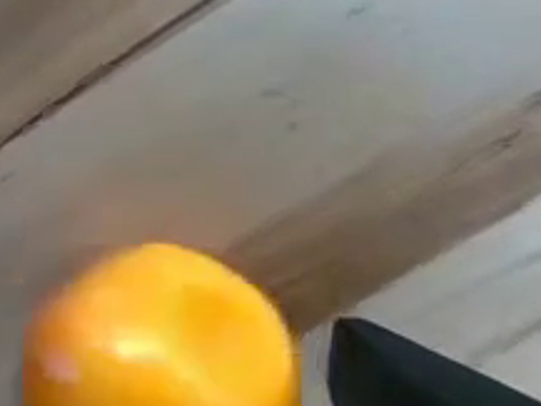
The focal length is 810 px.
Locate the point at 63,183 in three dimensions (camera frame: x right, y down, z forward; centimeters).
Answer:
(-2.6, -0.3, 10.1)

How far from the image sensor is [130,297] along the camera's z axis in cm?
9.3

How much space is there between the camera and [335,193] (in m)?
0.11

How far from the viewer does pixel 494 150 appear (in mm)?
114

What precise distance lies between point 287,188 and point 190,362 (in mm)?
28

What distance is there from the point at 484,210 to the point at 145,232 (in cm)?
4.5

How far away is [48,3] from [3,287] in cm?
3.7

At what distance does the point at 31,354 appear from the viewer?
0.10m

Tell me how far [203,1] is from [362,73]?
0.02 meters

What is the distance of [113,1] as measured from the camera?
0.316 feet

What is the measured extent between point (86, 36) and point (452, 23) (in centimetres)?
4.5

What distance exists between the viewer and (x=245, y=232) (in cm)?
10.9

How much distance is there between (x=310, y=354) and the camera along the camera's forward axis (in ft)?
0.38

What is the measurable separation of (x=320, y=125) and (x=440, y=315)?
32 mm

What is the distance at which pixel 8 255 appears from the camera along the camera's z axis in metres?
0.10

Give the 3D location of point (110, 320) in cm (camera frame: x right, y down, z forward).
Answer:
(-1.8, 1.3, 9.1)

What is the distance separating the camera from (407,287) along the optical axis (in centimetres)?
11.7

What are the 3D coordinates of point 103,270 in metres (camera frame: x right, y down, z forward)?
(-0.020, 0.008, 0.097)
